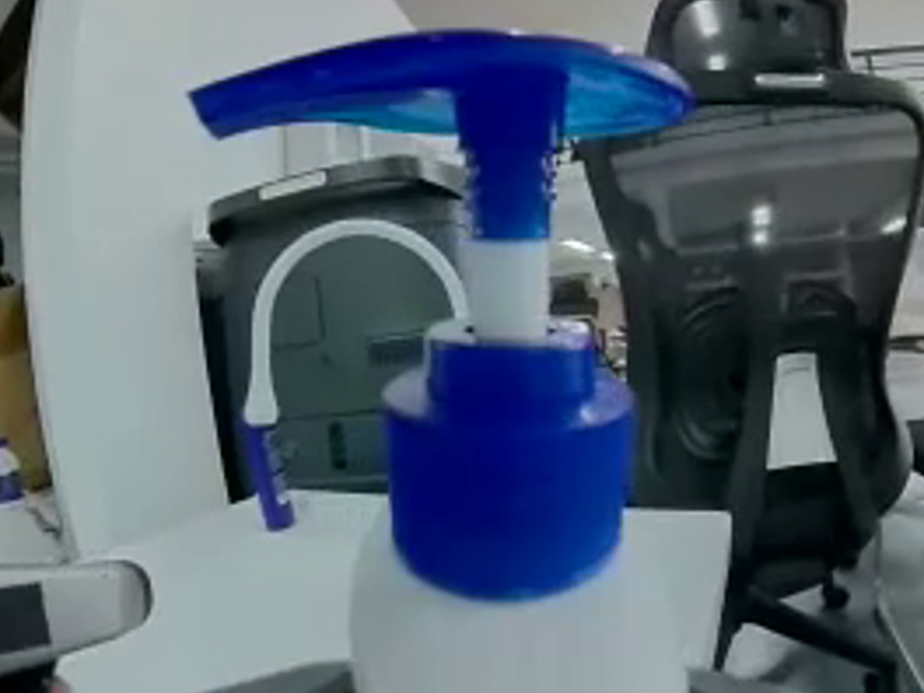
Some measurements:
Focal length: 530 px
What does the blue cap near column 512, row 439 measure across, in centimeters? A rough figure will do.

3

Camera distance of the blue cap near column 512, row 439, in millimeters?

62

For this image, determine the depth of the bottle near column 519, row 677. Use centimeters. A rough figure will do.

6

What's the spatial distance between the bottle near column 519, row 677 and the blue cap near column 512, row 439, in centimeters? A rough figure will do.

3

